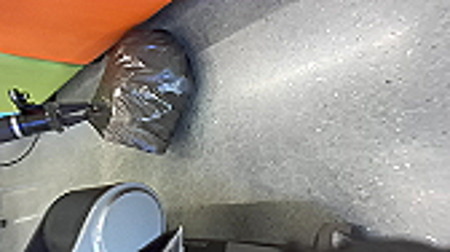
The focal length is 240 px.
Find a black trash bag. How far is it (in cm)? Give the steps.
Pixel: (143, 89)
Opposite edges: (127, 143), (162, 31)
Size in the image = √((162 - 127)² + (143 - 31)²) = 117 px
Physical size ≈ 29.7 cm
Depth = focal length · physical size / size in the image = 240 · 29.7 / 117 = 60.9 cm
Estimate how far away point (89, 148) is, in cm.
106.6
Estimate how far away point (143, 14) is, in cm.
63.7
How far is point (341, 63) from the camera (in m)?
0.480
